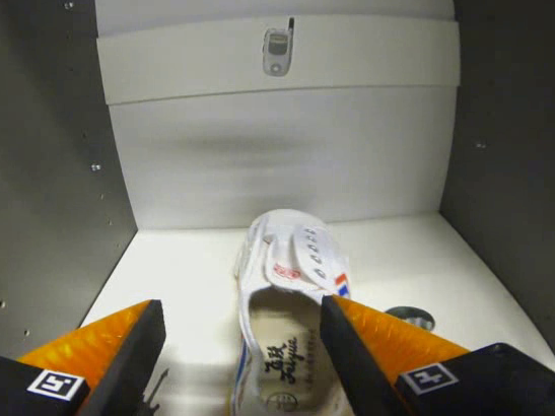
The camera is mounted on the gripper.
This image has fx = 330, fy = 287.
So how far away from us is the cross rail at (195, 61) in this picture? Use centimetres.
It's 25.4 centimetres away.
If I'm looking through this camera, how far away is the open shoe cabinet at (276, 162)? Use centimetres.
Around 31.1 centimetres.
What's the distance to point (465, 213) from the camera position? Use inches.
11.5 inches.
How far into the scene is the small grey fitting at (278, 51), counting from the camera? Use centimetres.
About 25.2 centimetres.
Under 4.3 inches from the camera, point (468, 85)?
No
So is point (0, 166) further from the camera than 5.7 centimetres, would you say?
Yes
